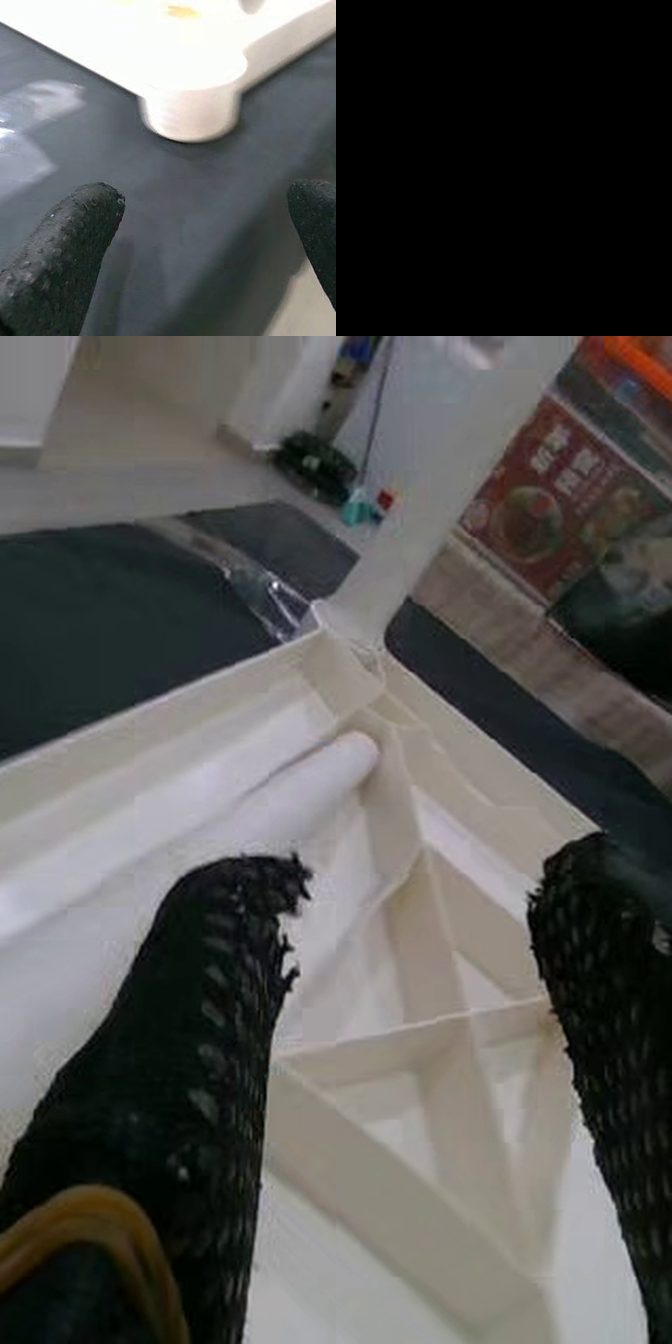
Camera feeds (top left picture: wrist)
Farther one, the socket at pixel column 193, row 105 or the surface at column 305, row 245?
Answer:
the socket at pixel column 193, row 105
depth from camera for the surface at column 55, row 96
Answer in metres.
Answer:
0.242 metres
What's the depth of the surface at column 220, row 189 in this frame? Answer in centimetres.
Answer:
15.7 centimetres
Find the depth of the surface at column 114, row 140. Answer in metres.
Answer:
0.196 metres
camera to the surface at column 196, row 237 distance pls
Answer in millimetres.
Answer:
137 millimetres
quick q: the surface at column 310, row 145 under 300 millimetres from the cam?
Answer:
yep
